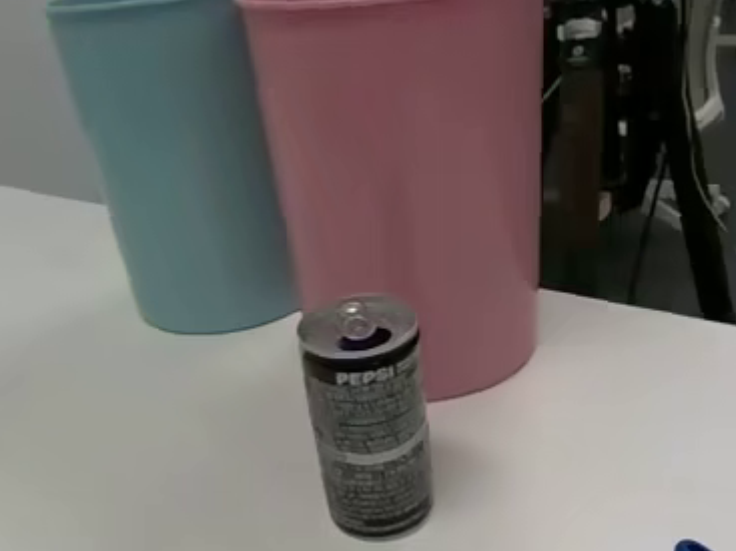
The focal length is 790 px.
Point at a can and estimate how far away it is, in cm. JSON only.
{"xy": [363, 419], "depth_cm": 33.1}
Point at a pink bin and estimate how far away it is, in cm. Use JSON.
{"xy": [402, 167], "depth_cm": 38.6}
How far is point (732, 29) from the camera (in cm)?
523.7
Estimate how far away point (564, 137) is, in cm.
84.6
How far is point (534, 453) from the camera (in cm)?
41.0
